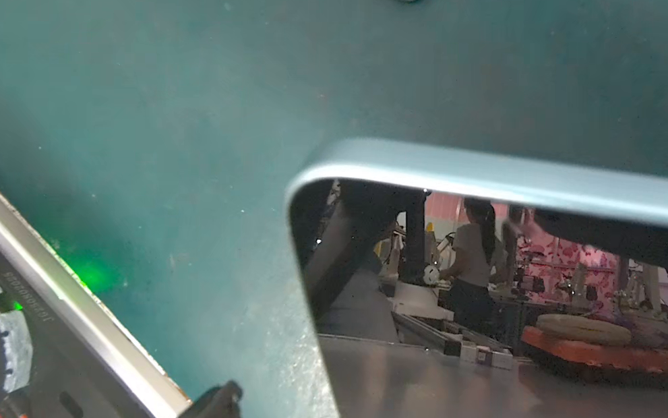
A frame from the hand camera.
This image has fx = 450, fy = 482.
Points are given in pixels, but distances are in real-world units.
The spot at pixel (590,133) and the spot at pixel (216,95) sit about 18.2 cm from each other.
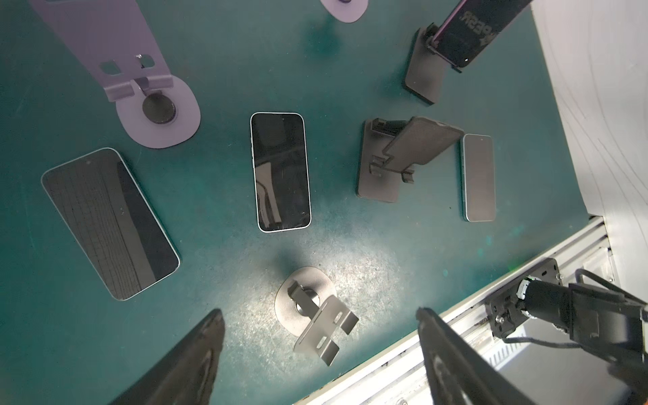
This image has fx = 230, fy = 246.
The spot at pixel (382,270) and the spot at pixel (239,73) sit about 33.4 cm from each other.
